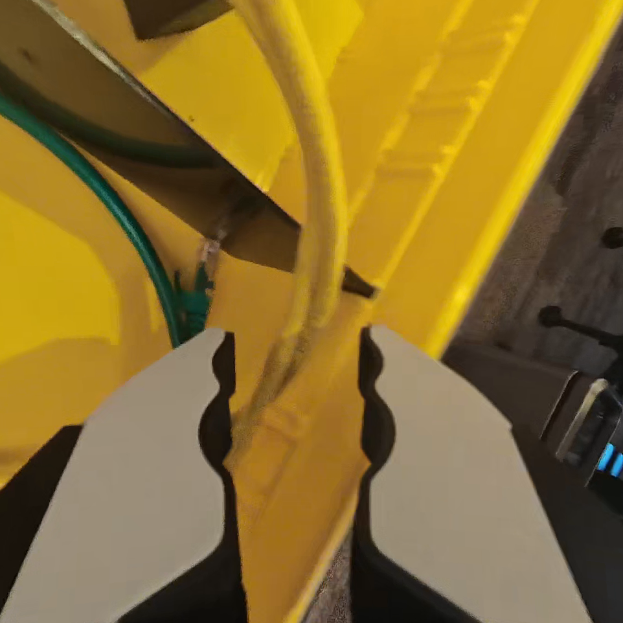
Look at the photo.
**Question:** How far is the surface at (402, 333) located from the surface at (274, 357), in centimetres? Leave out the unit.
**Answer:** 3.6

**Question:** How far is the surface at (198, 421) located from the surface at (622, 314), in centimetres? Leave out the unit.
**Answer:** 227.8

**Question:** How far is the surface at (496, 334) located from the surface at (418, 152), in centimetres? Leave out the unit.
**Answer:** 146.7

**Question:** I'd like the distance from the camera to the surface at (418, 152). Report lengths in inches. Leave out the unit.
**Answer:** 6.7

